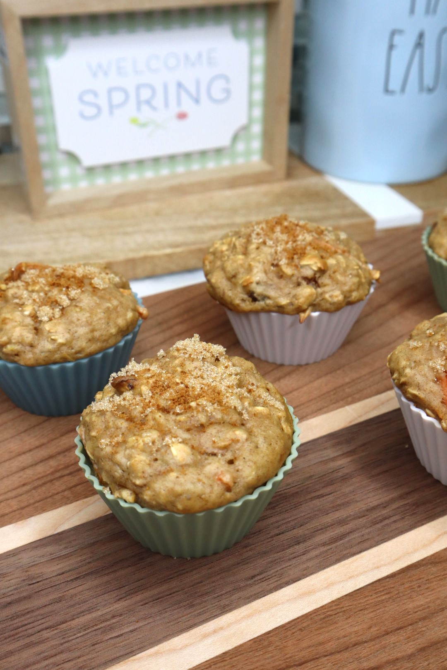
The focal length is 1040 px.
- Given 90 centimeters, is the muffin at <189, 439> nearer the camera than that? Return JSON.
- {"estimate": true}
- Given 30 centimeters, is the surface at <316, 29> nearer the camera than that? Return JSON.
- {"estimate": false}
- Given 90 centimeters, is the white silicone baking cup at <295, 334> nearer the camera than that? Return JSON.
- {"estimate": true}
- Given 60 centimeters, is the ribbed silicone cup at <197, 524> nearer the camera than that? Return JSON.
- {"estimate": true}
- Given 20 centimeters, is the surface at <226, 441> nearer the camera than that? Return JSON.
- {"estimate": false}
- Given 30 centimeters, is the surface at <443, 226> nearer the camera than that? Return JSON.
- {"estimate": false}
- how far is the muffin at <189, 439> from the white silicone baking cup at <295, 334> in real life
Report lengths in cm. Return JSON.
- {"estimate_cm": 10}
